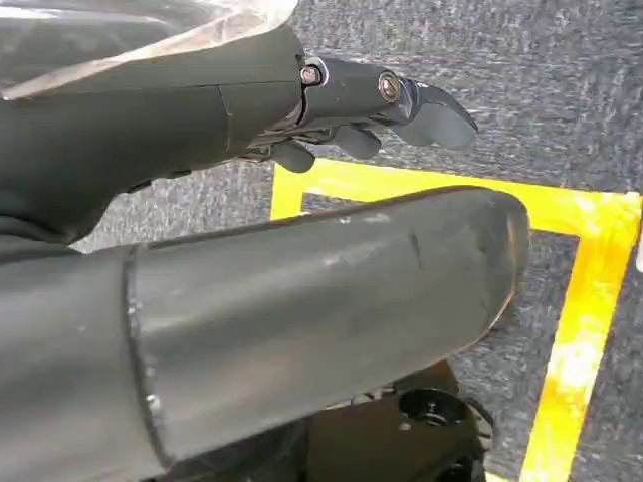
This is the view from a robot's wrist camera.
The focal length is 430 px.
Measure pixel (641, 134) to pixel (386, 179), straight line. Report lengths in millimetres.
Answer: The distance is about 343 millimetres.
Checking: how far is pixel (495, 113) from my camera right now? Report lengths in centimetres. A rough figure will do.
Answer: I'd estimate 57 centimetres.
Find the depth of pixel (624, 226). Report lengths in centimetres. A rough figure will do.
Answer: Pixel (624, 226) sits about 51 centimetres away.
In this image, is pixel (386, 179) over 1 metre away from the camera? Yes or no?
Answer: No
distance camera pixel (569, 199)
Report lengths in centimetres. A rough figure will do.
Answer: Approximately 54 centimetres.
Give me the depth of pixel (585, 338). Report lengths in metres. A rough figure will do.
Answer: Its depth is about 0.55 metres.
